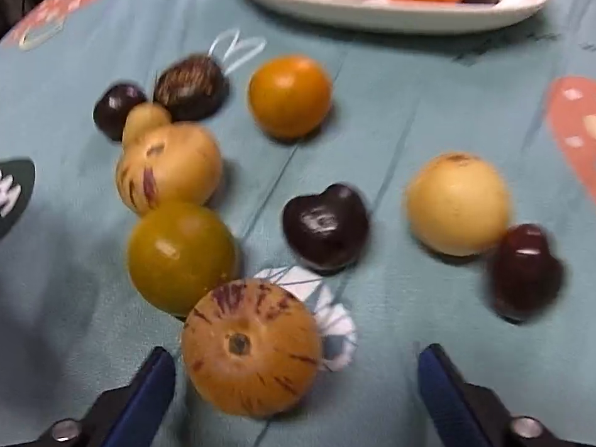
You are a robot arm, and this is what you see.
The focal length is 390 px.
Prompt: Any idea how wide the orange fruit at pixel x=290, y=90 is?
Response: Looks like 0.036 m.

Prompt: From the orange fruit at pixel x=290, y=90, how far is the yellow fruit at pixel x=458, y=198?
Response: It comes to 0.082 m.

Prompt: Distance of the orange fruit at pixel x=290, y=90 from the lens?
Response: Roughly 0.151 m from the viewpoint.

